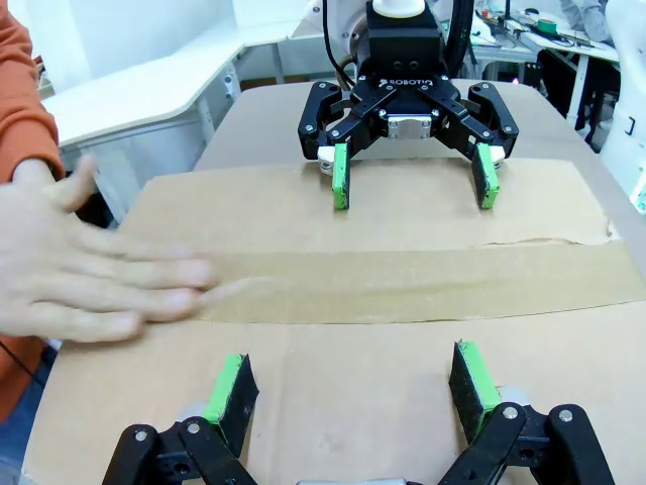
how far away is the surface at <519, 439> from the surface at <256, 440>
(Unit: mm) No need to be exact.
The estimated distance from the surface at <519, 439> to the surface at <256, 440> is 91 mm.
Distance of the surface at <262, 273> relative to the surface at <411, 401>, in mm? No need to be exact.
The real-world distance between the surface at <411, 401> and the surface at <262, 273> is approximately 105 mm.
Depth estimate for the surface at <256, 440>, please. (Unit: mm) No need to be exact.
By my estimate, the surface at <256, 440> is 123 mm from the camera.
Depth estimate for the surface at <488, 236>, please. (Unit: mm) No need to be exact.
In camera coordinates, the surface at <488, 236> has a depth of 199 mm.
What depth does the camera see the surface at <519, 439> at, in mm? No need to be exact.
The distance between the lens and the surface at <519, 439> is 82 mm.
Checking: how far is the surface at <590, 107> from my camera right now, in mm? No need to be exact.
The scene depth at the surface at <590, 107> is 1561 mm.
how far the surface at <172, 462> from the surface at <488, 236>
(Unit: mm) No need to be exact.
Measured point to point, the surface at <172, 462> and the surface at <488, 236> are 191 mm apart.
